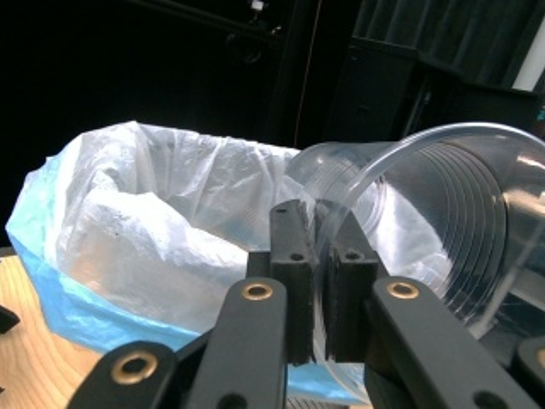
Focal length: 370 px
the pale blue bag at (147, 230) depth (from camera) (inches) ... 6.3
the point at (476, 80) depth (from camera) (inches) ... 76.7
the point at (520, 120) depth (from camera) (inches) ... 59.1
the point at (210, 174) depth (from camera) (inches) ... 13.2
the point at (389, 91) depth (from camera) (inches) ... 62.3
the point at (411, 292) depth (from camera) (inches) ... 2.7
